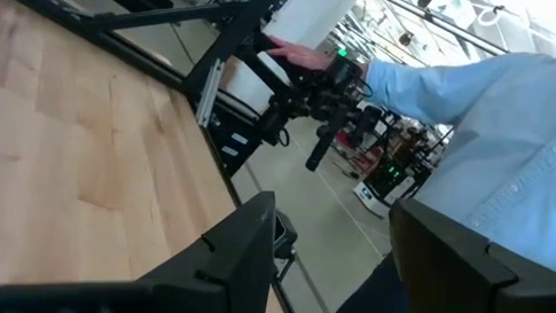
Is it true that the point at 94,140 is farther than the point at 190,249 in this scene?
Yes

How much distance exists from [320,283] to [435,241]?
86.46 inches

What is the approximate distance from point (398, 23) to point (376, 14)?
29.6 cm

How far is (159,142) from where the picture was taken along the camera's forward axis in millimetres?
531

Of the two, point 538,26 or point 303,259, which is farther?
point 538,26

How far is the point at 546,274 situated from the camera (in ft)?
0.201

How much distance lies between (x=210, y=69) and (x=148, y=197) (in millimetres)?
393

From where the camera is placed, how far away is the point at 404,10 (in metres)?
4.354

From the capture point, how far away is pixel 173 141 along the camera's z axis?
56.6cm

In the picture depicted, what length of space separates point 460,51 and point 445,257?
4.777 metres

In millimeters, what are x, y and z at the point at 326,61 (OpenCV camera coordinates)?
(99, -195, 749)

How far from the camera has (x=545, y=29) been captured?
3.590 m

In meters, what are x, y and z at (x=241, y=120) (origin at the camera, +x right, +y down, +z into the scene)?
(-0.082, -0.081, 0.851)

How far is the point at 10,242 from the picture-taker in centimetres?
26.6

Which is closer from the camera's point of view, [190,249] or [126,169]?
[190,249]

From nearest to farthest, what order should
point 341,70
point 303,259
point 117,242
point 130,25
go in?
point 117,242 → point 130,25 → point 341,70 → point 303,259

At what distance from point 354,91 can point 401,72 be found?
0.099 meters

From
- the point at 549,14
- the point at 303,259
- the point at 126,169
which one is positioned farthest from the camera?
the point at 549,14

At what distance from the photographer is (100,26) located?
63.0 cm

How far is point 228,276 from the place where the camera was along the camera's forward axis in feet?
0.202

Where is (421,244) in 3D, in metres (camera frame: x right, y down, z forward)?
(0.033, 0.020, 0.084)

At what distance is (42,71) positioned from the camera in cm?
45.9
